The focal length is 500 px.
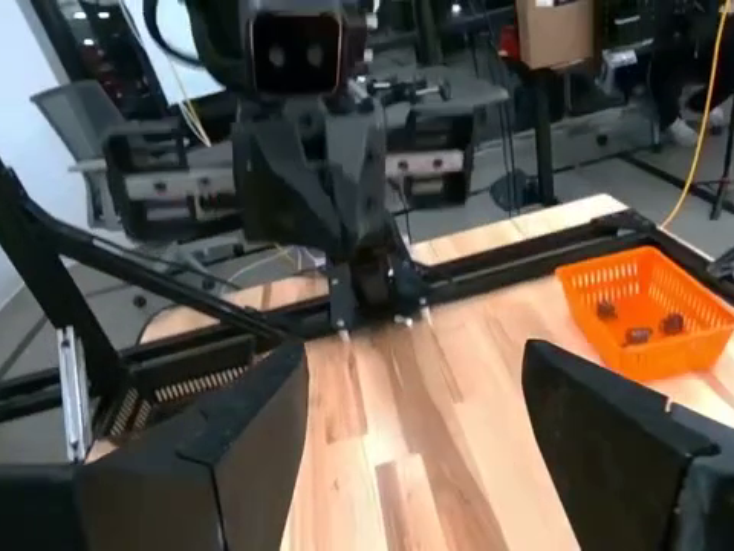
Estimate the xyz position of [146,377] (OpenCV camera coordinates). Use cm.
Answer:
(-27.5, 12.7, 61.9)

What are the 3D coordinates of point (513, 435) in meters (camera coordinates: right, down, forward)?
(0.133, 0.145, 0.446)

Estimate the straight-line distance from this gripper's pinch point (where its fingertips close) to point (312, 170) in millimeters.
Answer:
142

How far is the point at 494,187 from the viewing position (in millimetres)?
2934

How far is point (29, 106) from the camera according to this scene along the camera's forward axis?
2909 mm

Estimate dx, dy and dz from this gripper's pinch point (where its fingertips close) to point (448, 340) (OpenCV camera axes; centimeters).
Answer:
(8.4, 5.8, 47.3)

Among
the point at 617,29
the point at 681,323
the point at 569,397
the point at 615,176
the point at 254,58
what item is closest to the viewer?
the point at 569,397

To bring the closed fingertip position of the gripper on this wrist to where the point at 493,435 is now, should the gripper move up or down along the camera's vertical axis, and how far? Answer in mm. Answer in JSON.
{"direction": "down", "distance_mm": 128}

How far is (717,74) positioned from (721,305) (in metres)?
2.286

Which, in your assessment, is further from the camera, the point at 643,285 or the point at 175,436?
the point at 643,285

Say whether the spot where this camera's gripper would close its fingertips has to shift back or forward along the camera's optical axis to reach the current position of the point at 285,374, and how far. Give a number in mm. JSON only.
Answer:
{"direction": "back", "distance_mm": 24}

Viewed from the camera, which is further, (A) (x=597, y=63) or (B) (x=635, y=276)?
(A) (x=597, y=63)

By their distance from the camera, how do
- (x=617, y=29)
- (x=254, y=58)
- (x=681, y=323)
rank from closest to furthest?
1. (x=254, y=58)
2. (x=681, y=323)
3. (x=617, y=29)

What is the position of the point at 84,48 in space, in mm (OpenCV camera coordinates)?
(-1751, -1408, 3072)

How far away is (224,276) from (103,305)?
663 mm

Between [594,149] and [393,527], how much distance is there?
3267mm

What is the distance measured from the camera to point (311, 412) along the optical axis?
0.535 meters

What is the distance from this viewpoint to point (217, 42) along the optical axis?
284 millimetres

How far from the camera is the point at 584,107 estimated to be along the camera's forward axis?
11.561 feet

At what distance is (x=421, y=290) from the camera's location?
2.098ft

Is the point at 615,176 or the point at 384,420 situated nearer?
the point at 384,420

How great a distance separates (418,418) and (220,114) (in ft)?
9.799

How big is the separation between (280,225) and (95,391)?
0.521 meters

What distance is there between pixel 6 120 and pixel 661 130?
373.2 cm

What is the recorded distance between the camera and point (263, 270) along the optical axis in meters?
2.789

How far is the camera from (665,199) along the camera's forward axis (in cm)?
243.1

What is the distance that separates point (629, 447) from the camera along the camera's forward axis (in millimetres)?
68
